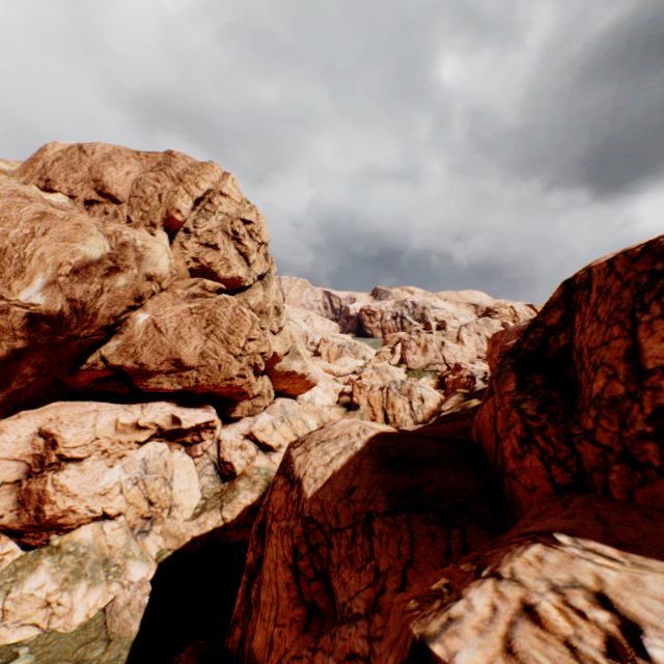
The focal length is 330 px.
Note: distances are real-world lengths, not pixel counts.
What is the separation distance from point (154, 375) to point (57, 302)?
9.39 metres

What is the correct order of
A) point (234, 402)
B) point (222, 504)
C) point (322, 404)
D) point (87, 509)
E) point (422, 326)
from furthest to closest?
1. point (422, 326)
2. point (322, 404)
3. point (234, 402)
4. point (222, 504)
5. point (87, 509)

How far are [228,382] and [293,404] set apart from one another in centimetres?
938

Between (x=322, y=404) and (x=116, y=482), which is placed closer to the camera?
(x=116, y=482)

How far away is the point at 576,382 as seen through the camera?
937 cm

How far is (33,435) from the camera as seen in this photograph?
21531 mm

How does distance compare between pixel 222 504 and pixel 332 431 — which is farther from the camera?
pixel 222 504

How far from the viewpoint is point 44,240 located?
18.6 m

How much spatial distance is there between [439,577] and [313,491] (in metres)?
7.63

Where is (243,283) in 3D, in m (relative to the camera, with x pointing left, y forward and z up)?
(9.19, 34.41, 5.00)

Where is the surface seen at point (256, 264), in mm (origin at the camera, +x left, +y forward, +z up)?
(8142, 35938, 7356)

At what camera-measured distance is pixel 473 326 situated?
61938mm

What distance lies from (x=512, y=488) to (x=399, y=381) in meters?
35.8

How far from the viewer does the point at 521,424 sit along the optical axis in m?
9.62

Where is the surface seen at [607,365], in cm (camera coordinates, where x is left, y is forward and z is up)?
(-610, 736, -75)

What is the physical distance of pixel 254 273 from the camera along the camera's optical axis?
35.4 m

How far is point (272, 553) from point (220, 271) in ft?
83.6

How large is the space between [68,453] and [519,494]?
26.0 metres

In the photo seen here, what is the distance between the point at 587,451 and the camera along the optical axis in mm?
7258

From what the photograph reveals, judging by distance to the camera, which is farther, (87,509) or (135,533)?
(135,533)

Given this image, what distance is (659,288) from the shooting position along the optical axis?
6832 millimetres

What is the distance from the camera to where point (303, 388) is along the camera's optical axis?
132 ft

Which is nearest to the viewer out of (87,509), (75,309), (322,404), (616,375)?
(616,375)
